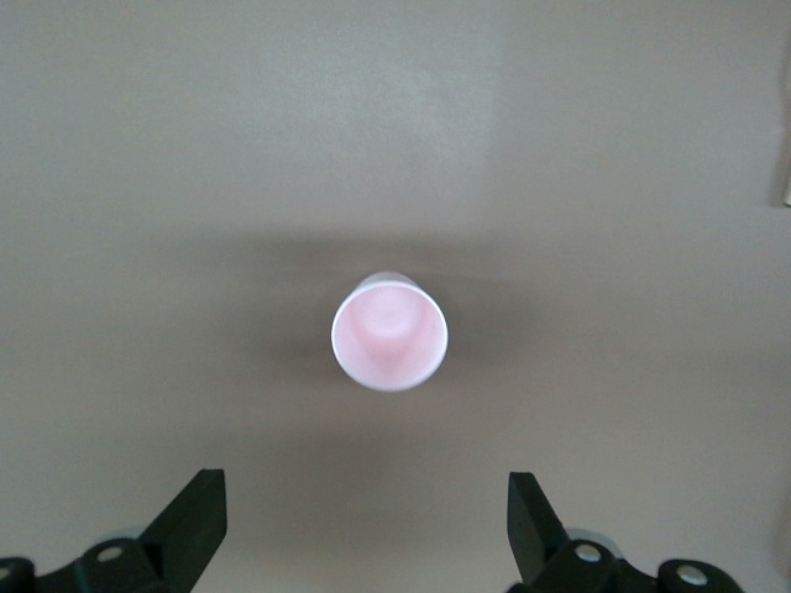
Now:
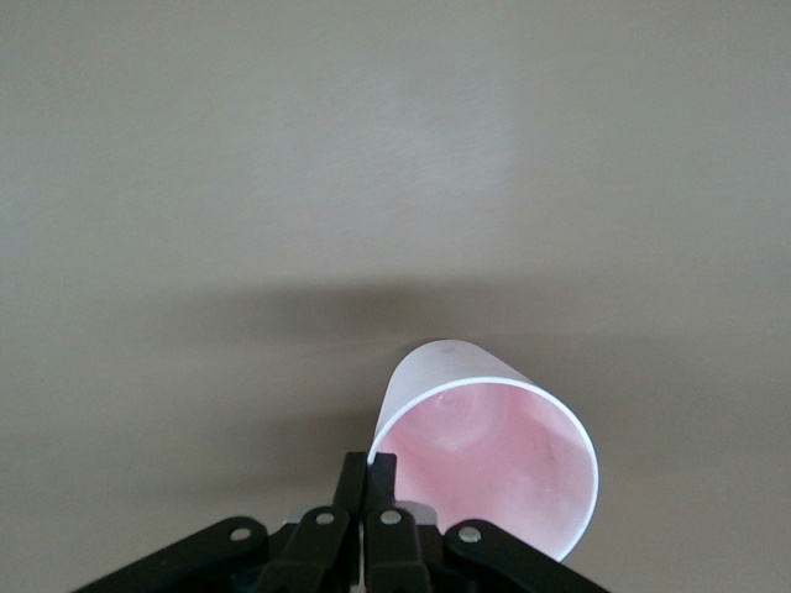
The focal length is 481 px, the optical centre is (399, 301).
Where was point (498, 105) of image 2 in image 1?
[486, 108]
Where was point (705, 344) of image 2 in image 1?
[599, 276]
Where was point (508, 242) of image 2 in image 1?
[483, 198]
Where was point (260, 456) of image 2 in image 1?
[310, 321]
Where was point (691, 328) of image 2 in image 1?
[592, 264]
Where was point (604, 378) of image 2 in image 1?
[534, 291]
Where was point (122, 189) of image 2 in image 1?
[239, 138]
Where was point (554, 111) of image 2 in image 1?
[521, 116]
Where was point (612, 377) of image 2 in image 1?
[539, 291]
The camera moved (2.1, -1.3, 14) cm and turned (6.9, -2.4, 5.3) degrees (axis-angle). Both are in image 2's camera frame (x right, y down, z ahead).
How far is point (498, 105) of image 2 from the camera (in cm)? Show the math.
Same point in image 1: (486, 108)
Lens distortion: small
Corrected for the turn = (486, 108) rotated by (-6.9, 2.4, -5.3) degrees = (488, 163)
Parallax in y = 163 − 105 = 58 px
Pixels from centre = 163 − 301 = -138 px
Depth = (focal length × move down − pixels from centre × move ahead) / parallax = (481 × (-1.3) − (-138) × 14) / 58 = (-625.3 − (-1932)) / 58 = 1306.7 / 58 = 22.5 cm
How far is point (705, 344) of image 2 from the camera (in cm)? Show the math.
Same point in image 1: (599, 276)
Lens distortion: small
Corrected for the turn = (599, 276) rotated by (-6.9, 2.4, -5.3) degrees = (622, 314)
Parallax in x = 622 − 705 = -83 px
Pixels from centre = 622 − 399 = 223 px
Depth = (focal length × move right − pixels from centre × move ahead) / parallax = (481 × 2.1 − 223 × 14) / (-83) = (1010.1 − 3122) / (-83) = -2111.9 / (-83) = 25.4 cm
